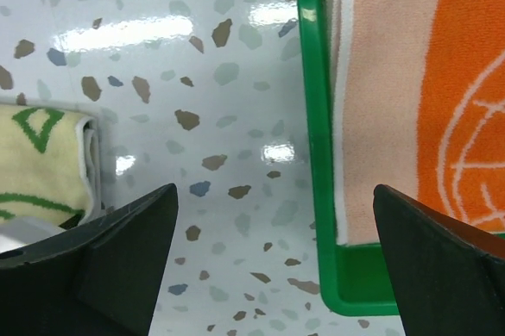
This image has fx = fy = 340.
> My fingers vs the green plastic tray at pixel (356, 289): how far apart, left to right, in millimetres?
54 millimeters right
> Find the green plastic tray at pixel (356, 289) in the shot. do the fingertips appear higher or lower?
higher
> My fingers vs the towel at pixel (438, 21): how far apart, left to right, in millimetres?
81 millimeters right
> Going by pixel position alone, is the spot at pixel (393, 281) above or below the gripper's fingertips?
below
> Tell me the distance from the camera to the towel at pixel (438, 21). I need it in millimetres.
167 millimeters
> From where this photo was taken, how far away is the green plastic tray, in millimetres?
228 millimeters
